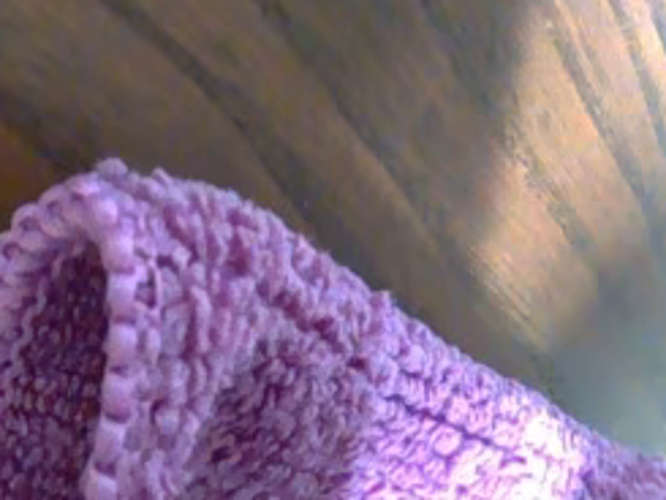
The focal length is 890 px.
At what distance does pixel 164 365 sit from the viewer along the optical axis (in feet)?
0.22

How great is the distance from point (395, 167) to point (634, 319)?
0.277ft

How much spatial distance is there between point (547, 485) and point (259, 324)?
0.06 meters

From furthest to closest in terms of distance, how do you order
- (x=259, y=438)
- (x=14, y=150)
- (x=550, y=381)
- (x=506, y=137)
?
(x=550, y=381) → (x=506, y=137) → (x=259, y=438) → (x=14, y=150)

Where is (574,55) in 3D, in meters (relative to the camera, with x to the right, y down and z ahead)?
(0.028, -0.022, 0.114)

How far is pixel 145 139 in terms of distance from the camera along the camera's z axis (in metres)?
0.07

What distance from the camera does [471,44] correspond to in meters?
0.10

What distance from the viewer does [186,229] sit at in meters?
0.07

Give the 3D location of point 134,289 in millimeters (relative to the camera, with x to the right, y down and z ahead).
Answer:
(-14, 3, 62)

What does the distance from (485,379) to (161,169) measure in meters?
0.05

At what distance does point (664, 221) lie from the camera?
0.15 meters

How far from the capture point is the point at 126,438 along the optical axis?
64 millimetres

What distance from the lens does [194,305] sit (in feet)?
0.22

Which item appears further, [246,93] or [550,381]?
[550,381]

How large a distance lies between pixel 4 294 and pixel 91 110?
0.050ft

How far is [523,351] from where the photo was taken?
0.14 metres

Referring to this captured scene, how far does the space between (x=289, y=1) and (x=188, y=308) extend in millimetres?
28

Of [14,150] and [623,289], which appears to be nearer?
[14,150]

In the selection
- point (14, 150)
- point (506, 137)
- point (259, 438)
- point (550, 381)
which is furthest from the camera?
point (550, 381)

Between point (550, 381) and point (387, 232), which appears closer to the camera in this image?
point (387, 232)

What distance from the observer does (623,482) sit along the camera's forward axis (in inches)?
5.18

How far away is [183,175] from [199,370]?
0.02 m

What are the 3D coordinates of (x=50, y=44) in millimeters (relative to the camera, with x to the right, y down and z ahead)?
(-20, -14, 61)
